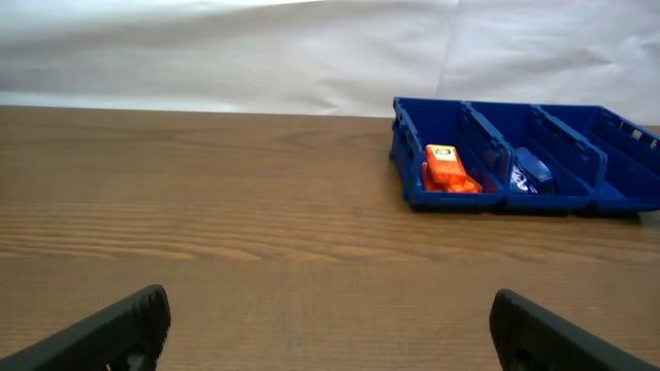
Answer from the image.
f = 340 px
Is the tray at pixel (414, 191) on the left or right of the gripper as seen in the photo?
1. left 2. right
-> 2
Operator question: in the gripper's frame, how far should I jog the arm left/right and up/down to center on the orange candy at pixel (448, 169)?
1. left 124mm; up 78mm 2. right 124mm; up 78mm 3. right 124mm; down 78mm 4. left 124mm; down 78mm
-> 3
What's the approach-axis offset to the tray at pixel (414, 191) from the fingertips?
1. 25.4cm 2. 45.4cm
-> 1
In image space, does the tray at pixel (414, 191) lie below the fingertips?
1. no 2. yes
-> 1
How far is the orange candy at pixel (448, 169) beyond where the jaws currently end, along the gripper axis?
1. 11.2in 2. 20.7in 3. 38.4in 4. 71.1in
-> 1
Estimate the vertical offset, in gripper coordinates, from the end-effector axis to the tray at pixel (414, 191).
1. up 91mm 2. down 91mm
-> 2
